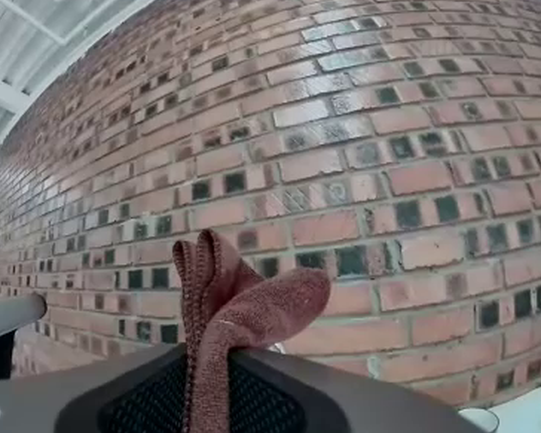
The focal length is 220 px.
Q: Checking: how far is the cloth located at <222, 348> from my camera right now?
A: About 9.0 cm
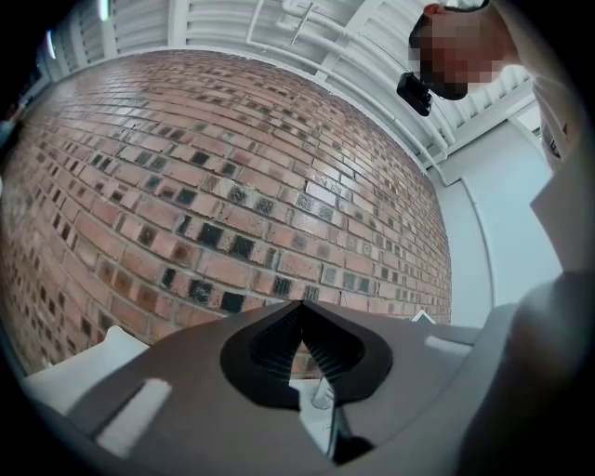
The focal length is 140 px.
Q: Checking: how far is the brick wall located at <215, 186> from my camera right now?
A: About 31.4 cm
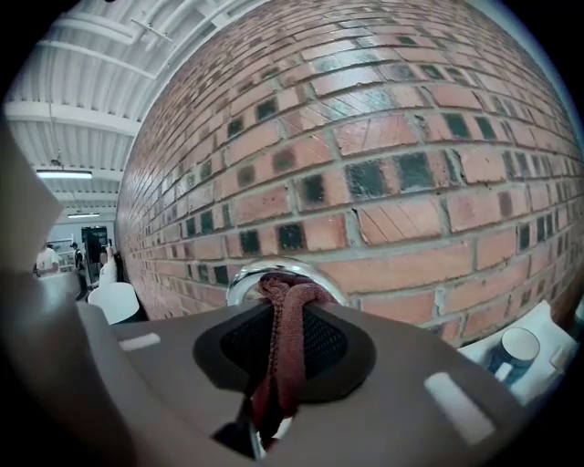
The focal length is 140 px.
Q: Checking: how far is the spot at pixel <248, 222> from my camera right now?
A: About 23.5 cm
